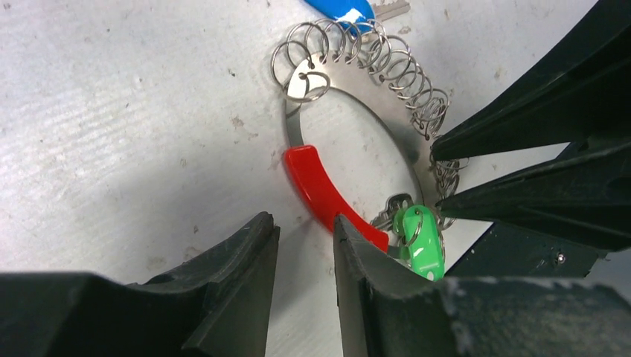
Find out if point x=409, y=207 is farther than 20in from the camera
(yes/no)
no
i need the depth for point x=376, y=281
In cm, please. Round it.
about 7cm
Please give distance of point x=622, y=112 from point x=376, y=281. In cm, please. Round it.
about 15cm
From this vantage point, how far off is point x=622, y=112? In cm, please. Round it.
about 14cm
